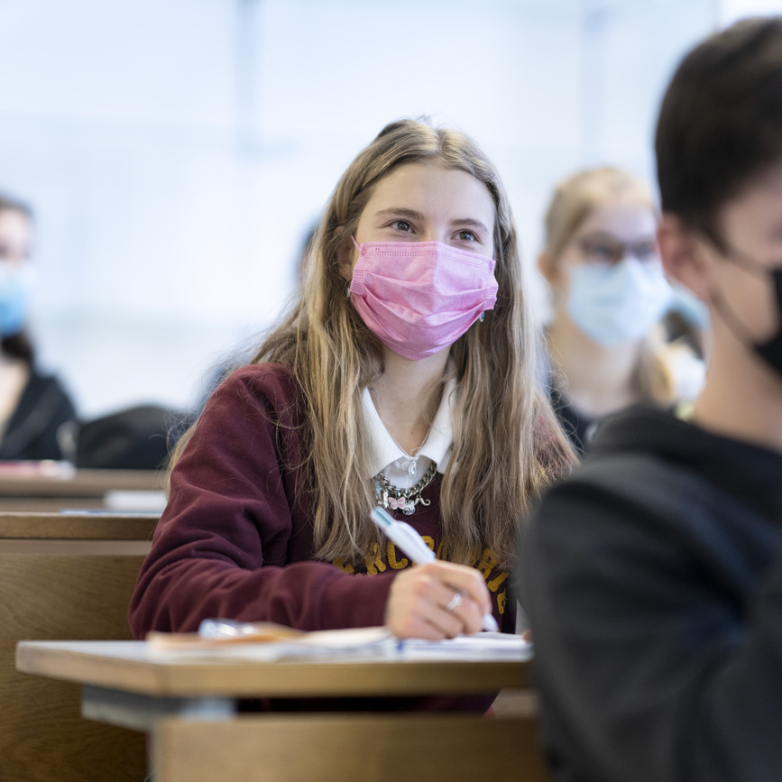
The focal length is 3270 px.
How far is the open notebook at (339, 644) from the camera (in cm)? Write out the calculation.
Endpoints: (148, 637), (531, 654)
Actual span ≈ 29.5 cm
Apparent span = √((531 − 148)² + (654 − 637)²) = 383 px
Distance = focal length × actual span ÷ apparent span = 3270 × 29.5 ÷ 383 = 251.9 cm
